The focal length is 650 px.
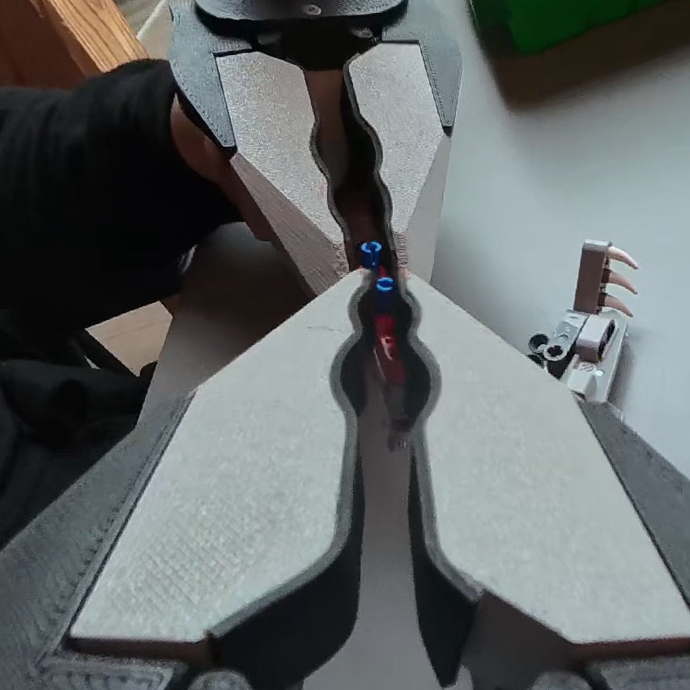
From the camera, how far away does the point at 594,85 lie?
1.037 feet

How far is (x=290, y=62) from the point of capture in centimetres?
21.6

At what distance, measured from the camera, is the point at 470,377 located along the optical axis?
0.100 m

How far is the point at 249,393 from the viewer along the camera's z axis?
0.098 meters

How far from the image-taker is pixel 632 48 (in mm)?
322

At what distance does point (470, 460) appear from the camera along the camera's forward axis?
0.278 ft

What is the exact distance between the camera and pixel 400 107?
192 millimetres

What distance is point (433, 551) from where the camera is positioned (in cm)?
7.3
